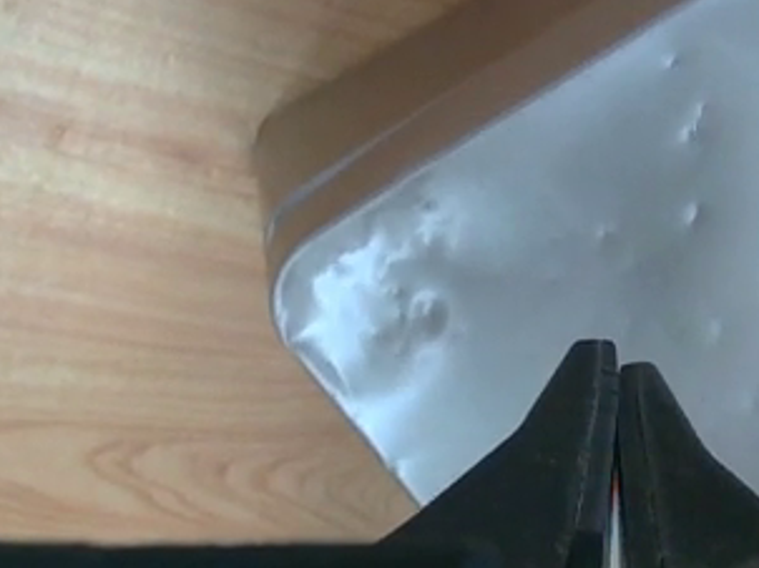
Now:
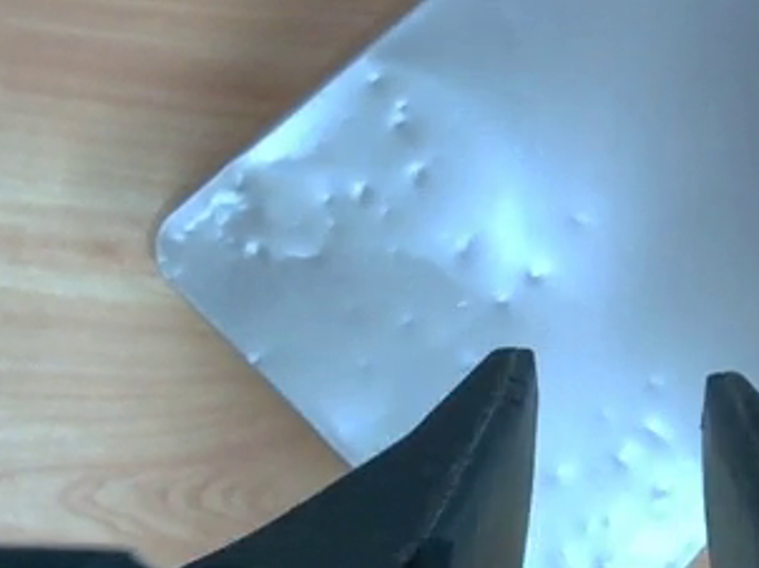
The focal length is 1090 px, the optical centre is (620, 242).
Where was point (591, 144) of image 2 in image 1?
out of view
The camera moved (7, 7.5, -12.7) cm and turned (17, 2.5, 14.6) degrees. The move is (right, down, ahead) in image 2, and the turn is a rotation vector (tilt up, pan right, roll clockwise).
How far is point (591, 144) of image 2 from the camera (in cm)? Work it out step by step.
Same point in image 1: out of view, so can't triangulate
Estimated depth ≈ 35.2 cm
